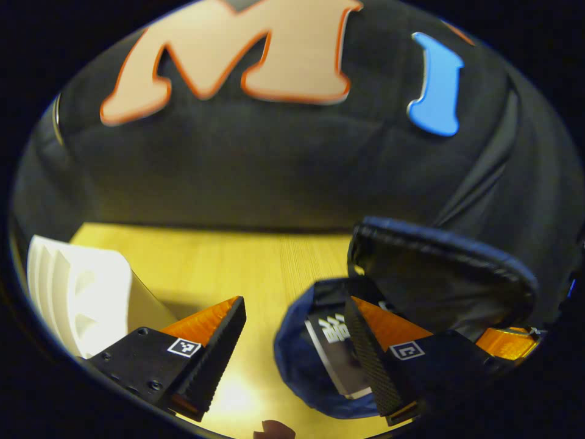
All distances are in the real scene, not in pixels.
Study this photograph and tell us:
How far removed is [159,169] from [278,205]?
0.231 metres

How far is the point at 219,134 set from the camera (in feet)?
0.765

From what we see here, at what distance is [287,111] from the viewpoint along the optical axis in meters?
0.217

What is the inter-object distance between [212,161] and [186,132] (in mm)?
68

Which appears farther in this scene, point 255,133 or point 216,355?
point 255,133

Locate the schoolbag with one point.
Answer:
(299, 372)

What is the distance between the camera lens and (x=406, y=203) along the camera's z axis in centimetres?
38.0

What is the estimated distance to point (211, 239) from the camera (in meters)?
0.435

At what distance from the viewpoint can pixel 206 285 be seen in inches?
13.16

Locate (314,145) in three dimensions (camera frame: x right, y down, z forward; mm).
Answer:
(31, -122, 262)

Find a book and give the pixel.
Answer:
(336, 353)

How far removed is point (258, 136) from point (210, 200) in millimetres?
167

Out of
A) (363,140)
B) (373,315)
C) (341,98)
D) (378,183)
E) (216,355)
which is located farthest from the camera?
(378,183)

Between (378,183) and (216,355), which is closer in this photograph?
(216,355)

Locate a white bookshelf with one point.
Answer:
(80, 299)

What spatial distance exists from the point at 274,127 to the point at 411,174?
0.873 ft

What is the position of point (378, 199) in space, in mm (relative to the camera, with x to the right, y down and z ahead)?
(173, -47, 364)

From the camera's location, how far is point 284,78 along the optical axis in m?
0.177

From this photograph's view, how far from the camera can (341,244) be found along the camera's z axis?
0.457m

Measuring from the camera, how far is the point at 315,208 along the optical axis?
37.5 centimetres
